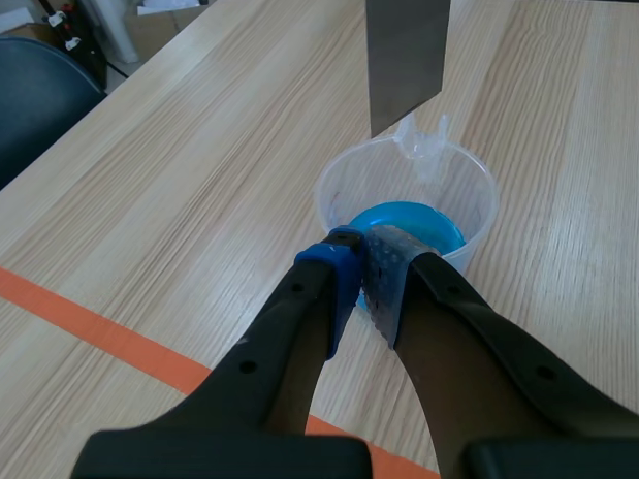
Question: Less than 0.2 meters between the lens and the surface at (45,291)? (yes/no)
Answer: no

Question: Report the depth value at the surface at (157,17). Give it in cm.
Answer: 198.3 centimeters

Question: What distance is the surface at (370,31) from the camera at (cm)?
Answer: 13.6 centimeters

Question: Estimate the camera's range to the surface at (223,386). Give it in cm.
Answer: 6.5 centimeters

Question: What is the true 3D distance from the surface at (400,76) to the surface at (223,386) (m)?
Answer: 0.136 meters

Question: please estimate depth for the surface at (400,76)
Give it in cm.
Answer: 15.8 centimeters

